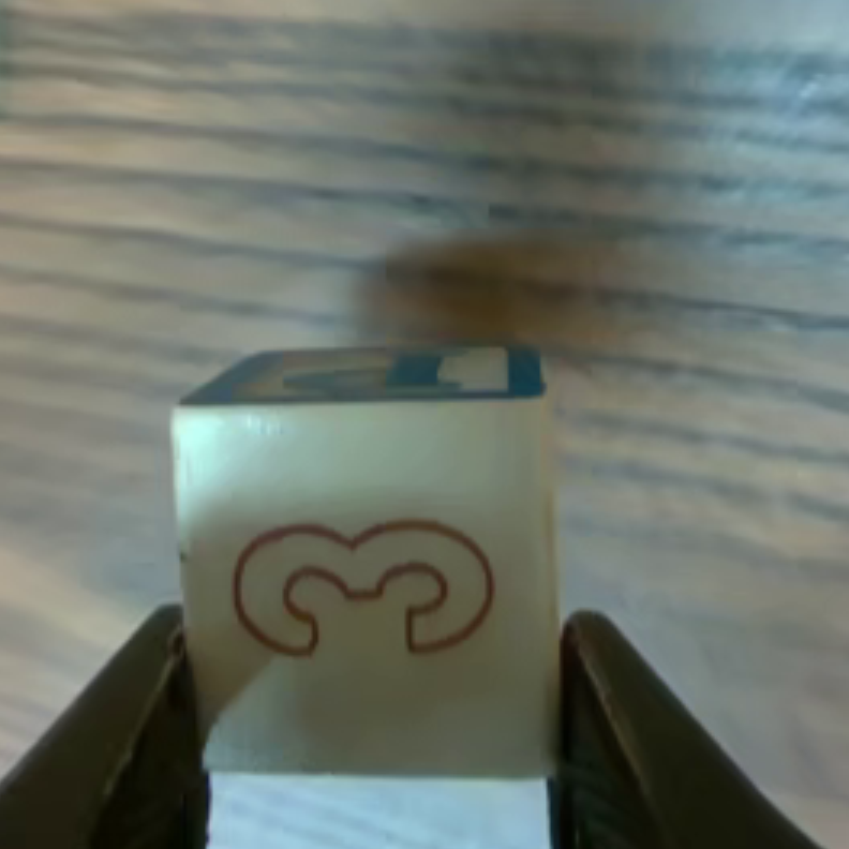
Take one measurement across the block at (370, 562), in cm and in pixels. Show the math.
True span ~ 3.0 cm
Edges: (181, 562), (554, 562)
Apparent span = 554 - 181 = 373 px
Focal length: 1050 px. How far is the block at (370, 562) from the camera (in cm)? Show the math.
Distance from the camera = focal length * true span / apparent span = 1050 * 3.0 / 373 = 8.4 cm
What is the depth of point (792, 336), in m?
0.129
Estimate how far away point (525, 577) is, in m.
0.082
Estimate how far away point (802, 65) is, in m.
0.125
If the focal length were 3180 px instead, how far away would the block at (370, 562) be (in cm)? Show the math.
Distance from the camera = focal length * true span / apparent span = 3180 * 3.0 / 373 = 25.6 cm
